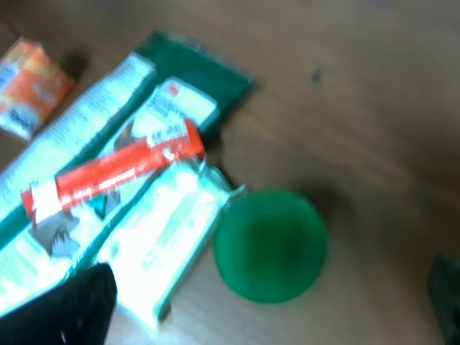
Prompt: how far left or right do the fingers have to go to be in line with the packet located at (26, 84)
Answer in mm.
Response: 214 mm left

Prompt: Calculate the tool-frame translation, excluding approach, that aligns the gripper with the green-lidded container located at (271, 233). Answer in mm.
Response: 3 mm right, 37 mm down

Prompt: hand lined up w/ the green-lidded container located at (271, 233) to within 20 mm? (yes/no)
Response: no

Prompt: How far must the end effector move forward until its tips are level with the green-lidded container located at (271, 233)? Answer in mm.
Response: about 77 mm

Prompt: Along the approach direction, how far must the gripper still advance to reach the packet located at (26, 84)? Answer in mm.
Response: about 207 mm

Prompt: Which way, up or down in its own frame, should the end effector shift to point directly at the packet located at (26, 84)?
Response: up

